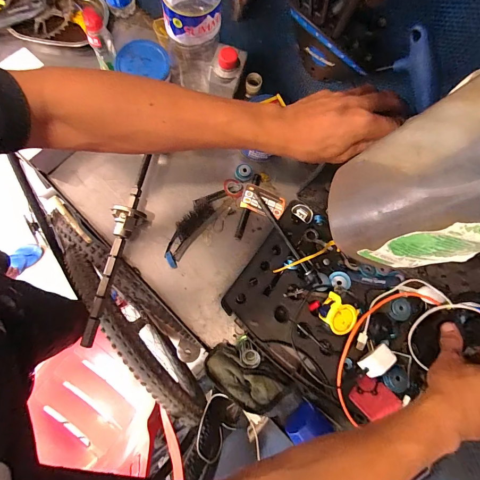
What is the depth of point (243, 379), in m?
0.48
